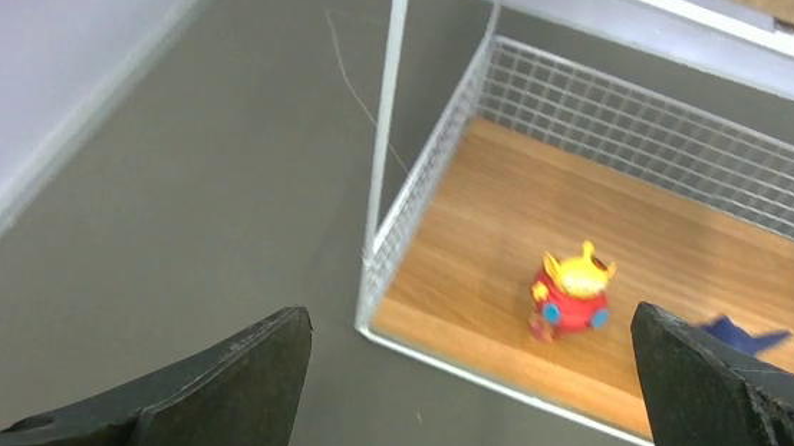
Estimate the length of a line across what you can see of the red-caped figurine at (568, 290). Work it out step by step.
Physical span ≈ 3.8 cm
Opposite edges: (531, 289), (604, 292)
Span in the image = √((604 - 531)² + (292 - 289)²) = 73 px
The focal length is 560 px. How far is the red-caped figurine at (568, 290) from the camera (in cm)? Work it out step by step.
Distance = focal length · physical span / span in the image = 560 · 3.8 / 73 = 29.2 cm
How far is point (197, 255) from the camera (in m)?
0.33
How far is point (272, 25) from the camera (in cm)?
45.9
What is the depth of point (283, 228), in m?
0.36
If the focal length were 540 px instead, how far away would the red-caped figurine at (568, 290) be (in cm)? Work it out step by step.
Distance = focal length · physical span / span in the image = 540 · 3.8 / 73 = 28.1 cm
